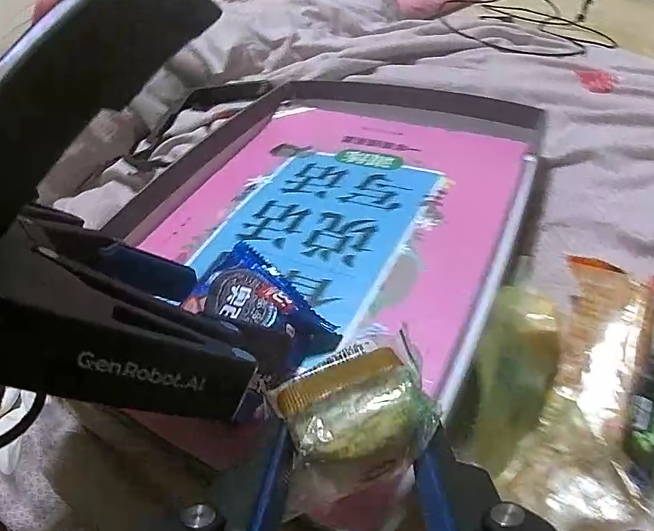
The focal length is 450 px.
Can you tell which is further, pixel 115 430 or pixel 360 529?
pixel 115 430

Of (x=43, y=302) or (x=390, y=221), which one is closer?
(x=43, y=302)

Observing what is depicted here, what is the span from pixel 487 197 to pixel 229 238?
0.160m

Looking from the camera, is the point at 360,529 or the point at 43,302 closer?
the point at 43,302

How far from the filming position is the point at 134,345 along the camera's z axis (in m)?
0.094

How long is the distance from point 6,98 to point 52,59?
0.012 meters

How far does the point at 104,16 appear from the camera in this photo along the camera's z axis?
78mm

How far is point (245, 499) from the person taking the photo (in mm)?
81

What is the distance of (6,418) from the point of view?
0.207 metres

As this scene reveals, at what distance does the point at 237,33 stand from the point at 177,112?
5.46 inches

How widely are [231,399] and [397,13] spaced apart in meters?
0.682

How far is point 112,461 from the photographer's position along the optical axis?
175mm

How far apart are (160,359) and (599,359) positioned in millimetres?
156

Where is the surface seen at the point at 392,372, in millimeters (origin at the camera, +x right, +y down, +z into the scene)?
(17, 28, 114)

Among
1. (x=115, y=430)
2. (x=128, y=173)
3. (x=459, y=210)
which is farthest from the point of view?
(x=128, y=173)

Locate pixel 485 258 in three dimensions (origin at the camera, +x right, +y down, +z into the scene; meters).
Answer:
(0.083, -0.004, 0.225)

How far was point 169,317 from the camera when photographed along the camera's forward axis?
12.3 cm

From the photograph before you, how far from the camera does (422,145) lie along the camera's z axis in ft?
1.040

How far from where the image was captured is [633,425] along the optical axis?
0.402 ft

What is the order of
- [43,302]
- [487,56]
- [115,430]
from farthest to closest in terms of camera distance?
[487,56]
[115,430]
[43,302]

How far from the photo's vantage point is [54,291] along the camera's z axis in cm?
8.8

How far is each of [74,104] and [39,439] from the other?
0.178 meters

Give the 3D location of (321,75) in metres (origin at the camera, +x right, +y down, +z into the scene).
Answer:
(-0.008, -0.185, 0.409)
